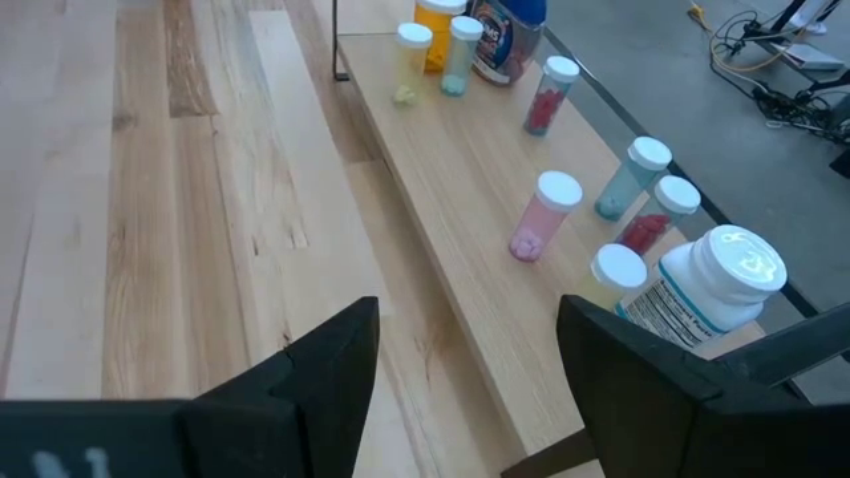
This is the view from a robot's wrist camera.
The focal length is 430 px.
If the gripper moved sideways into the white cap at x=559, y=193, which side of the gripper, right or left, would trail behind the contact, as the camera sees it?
left
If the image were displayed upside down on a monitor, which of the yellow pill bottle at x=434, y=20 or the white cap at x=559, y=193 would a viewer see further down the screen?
the yellow pill bottle
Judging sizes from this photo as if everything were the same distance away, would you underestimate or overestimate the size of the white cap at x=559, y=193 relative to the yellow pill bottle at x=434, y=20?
overestimate
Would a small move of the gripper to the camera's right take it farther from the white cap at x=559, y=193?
no
